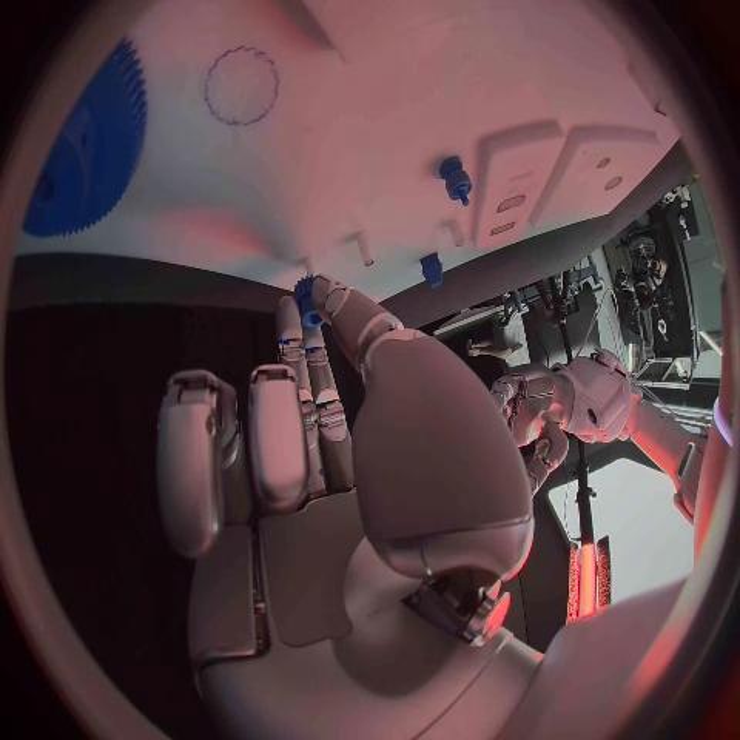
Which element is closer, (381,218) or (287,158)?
(287,158)

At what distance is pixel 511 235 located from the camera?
0.541 ft

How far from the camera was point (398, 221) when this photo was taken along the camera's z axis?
0.127 m

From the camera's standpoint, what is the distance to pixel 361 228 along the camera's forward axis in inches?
4.89

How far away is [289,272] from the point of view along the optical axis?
0.460 ft

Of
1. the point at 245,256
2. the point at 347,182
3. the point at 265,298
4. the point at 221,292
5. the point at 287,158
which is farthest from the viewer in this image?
the point at 265,298

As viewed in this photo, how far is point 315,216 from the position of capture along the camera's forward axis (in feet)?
0.329

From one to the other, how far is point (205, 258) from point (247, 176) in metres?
0.051

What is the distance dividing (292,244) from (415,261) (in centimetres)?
12.5

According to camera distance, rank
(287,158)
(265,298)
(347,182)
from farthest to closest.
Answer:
(265,298)
(347,182)
(287,158)

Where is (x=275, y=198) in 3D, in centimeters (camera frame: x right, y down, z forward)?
(-4.2, -6.4, 7.9)

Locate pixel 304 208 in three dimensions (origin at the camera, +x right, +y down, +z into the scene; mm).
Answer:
(-31, -66, 93)

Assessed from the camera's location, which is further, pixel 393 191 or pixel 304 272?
pixel 304 272

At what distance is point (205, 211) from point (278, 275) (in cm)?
7.3

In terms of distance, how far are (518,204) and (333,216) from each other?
0.139 metres

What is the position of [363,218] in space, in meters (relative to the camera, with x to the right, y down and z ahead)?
(-0.001, -0.074, 0.114)

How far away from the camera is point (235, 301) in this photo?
154mm

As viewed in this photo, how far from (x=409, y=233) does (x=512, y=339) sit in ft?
5.301

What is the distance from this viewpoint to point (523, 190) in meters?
0.098

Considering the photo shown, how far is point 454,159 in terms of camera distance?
0.082 m

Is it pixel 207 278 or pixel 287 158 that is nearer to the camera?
pixel 287 158

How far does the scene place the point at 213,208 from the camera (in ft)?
0.219
